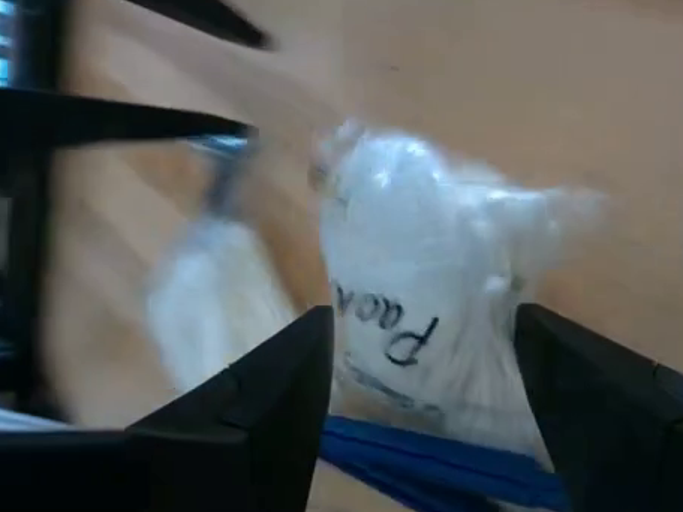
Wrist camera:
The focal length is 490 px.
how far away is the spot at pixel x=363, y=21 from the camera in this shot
17.1 centimetres
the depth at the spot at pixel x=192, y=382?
21.5 centimetres
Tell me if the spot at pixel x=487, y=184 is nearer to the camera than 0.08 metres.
no
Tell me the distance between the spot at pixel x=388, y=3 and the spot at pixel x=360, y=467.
15.5 centimetres
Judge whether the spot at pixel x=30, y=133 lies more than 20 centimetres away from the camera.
no
